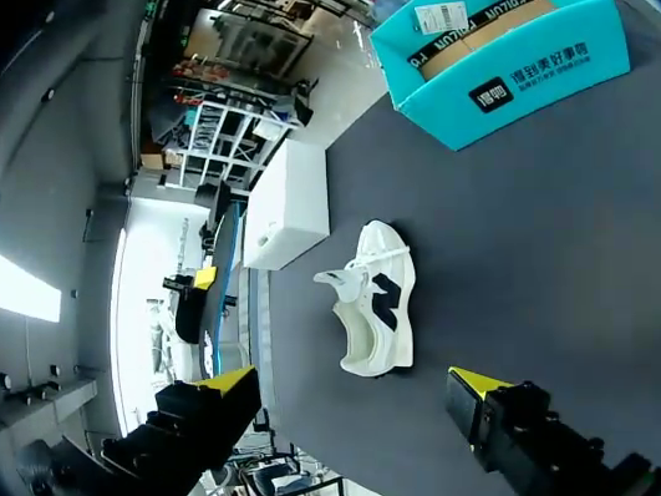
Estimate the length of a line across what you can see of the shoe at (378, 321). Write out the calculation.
True size ≈ 21.2 cm
Endpoints: (357, 252), (393, 367)
Size in pixels = √((393 - 357)² + (367 - 252)²) = 121 px
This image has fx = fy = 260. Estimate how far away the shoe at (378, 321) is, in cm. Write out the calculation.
Distance = focal length × true size / size in pixels = 260 × 21.2 / 121 = 45.6 cm
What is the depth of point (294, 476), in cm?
218.8
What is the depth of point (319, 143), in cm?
259.6
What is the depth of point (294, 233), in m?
0.673
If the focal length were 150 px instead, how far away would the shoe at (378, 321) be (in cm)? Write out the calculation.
Distance = focal length × true size / size in pixels = 150 × 21.2 / 121 = 26.3 cm
